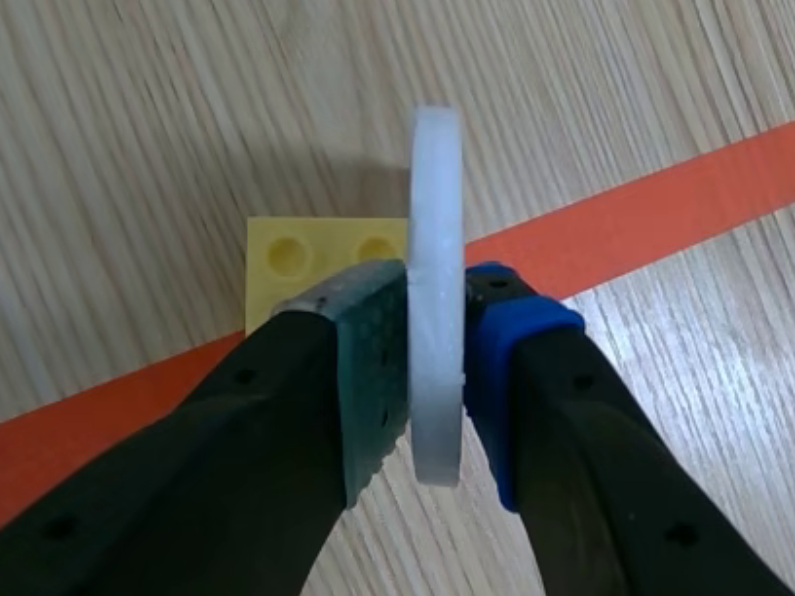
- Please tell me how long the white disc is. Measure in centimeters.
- 4.8 cm.
